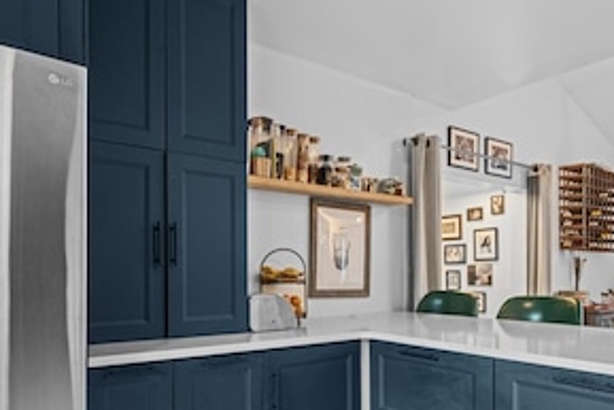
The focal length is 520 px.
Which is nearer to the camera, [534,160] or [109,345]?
[109,345]

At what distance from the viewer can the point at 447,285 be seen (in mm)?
5145

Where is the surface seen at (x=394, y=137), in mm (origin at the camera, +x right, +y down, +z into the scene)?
(617, -462, 3976)

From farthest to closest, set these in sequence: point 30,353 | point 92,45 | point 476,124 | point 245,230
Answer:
point 476,124
point 245,230
point 92,45
point 30,353

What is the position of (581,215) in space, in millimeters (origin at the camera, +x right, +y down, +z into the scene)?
(2792, 163, 5595)

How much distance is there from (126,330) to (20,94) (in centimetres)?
105

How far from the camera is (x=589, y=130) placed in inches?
245

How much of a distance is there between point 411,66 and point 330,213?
109cm

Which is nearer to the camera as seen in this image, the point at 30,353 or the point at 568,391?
the point at 30,353

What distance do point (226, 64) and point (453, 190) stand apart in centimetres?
319

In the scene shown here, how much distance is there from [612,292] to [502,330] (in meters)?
4.65

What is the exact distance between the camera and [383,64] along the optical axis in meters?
3.54

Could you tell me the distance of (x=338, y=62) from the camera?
351 centimetres

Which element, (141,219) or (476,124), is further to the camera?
(476,124)

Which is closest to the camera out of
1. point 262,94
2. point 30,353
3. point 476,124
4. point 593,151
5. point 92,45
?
point 30,353

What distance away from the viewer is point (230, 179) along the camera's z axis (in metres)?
2.51

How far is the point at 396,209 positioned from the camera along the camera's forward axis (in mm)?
3880

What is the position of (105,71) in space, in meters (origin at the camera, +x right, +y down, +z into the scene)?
(-0.83, -0.52, 2.15)

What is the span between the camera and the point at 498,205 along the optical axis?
5.21 m

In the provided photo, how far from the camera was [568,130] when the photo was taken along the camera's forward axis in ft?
19.4

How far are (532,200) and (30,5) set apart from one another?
474cm

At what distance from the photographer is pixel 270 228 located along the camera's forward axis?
3.07 m

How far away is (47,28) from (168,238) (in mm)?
959
